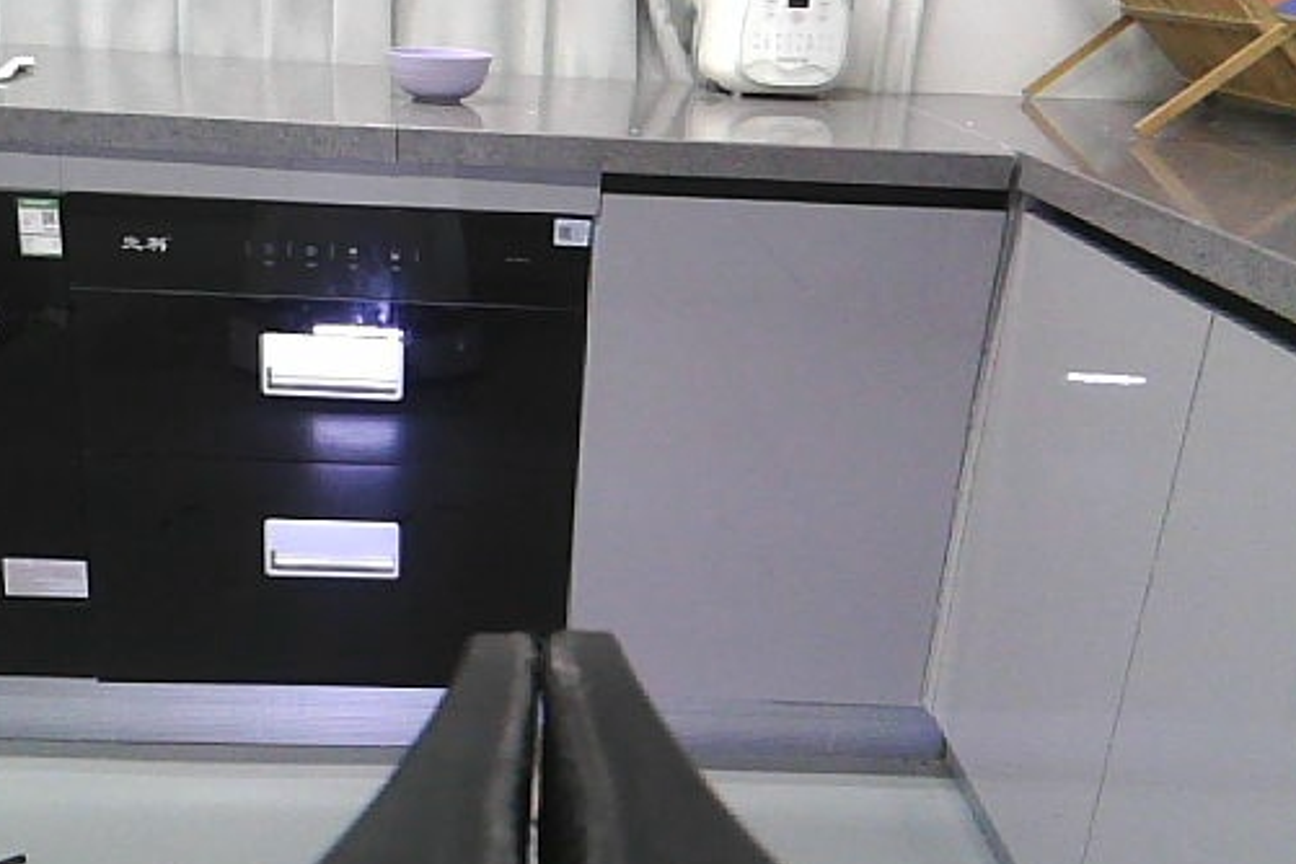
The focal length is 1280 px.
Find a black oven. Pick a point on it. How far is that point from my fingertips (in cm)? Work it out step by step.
Where the fingertips would meet: pixel (546, 726), depth ≈ 12.0 cm
Black oven: pixel (329, 394), depth ≈ 150.0 cm
Forward = object depth − fingertip depth = 150.0 − 12.0 = 138.0 cm
Right of the fingertips ≈ -25.2 cm
Down from the fingertips ≈ -4.4 cm
Straight-line distance = √(forward² + right² + down²) = √(138.0² + (-25.2)² + (-4.4)²) = 140.4 cm
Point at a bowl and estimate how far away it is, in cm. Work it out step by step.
Pixel: (438, 73)
Edge pixels: (391, 75), (485, 75)
Apparent size = 485 − 391 = 94 px
Actual size ≈ 11.2 cm
Depth = focal length × actual size ÷ apparent size = 1280 × 11.2 ÷ 94 = 152.5 cm
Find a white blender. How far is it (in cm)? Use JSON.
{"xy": [772, 27], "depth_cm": 176.2}
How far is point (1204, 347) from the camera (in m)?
1.036
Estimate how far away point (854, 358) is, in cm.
149.7
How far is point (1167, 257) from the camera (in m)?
1.086
